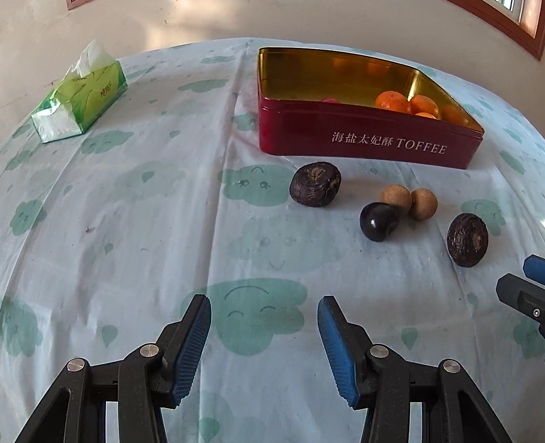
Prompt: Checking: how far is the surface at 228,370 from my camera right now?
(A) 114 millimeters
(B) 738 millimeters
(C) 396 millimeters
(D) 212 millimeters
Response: (A) 114 millimeters

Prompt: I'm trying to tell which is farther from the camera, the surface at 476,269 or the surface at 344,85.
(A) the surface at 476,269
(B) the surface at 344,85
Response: (B) the surface at 344,85

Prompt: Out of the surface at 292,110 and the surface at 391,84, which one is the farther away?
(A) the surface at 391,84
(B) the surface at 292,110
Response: (A) the surface at 391,84

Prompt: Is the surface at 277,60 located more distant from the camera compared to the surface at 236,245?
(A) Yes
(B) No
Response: (A) Yes

